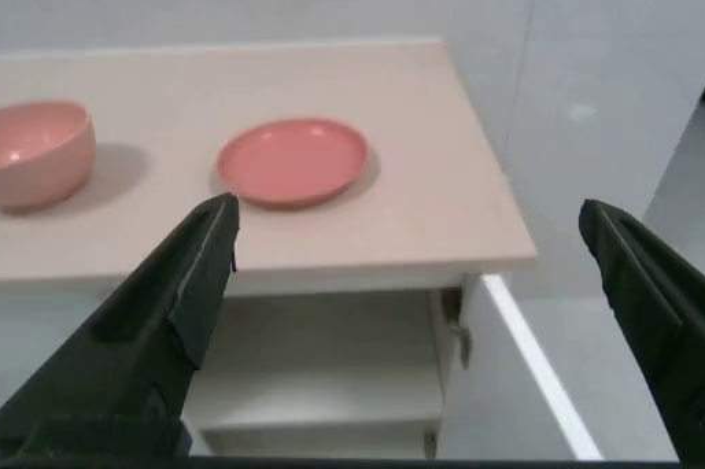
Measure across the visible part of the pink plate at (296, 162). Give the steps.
Physical size ≈ 17.2 cm
Endpoints: (217, 168), (367, 158)
Size in the image = √((367 − 217)² + (168 − 158)²) = 150 px
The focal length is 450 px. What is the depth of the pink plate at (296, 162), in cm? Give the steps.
Distance from the camera = focal length × physical size ÷ size in the image = 450 × 17.2 ÷ 150 = 51.6 cm
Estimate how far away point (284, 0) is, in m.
0.81
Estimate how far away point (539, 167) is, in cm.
109.2
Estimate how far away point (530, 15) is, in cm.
84.7
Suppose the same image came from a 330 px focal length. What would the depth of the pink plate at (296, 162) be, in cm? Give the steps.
Distance from the camera = focal length × physical size ÷ size in the image = 330 × 17.2 ÷ 150 = 37.8 cm
